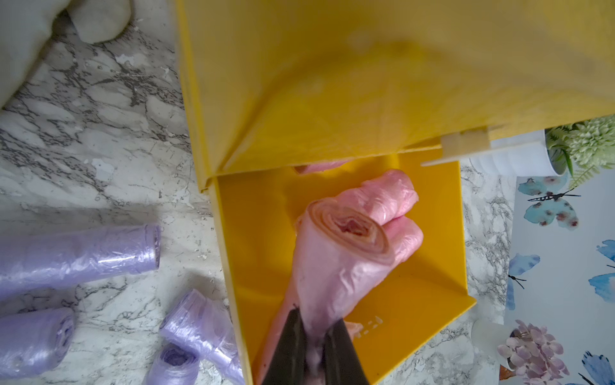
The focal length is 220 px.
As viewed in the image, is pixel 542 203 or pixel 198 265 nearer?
pixel 198 265

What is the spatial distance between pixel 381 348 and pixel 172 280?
7.17 inches

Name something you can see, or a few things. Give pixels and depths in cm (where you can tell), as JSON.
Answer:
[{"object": "open drawer", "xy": [422, 283], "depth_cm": 19.6}, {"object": "pink roll", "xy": [342, 252]}]

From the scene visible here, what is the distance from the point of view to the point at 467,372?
16.36 inches

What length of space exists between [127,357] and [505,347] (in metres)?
0.52

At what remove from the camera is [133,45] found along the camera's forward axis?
0.19 meters

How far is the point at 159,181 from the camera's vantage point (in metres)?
0.19

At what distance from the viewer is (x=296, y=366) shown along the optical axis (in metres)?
0.06

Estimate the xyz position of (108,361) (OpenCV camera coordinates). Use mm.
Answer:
(-165, 126, 175)

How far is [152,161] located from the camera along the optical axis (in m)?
0.19

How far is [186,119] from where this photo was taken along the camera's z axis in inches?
8.07

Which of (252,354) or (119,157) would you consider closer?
(252,354)

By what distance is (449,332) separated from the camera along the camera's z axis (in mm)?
390

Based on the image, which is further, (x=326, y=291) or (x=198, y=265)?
(x=198, y=265)

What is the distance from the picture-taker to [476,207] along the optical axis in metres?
0.44

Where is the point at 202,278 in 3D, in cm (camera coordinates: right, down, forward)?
(-10.4, 7.4, 20.8)

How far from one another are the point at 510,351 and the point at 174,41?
1.986 ft

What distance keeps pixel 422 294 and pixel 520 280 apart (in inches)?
21.80
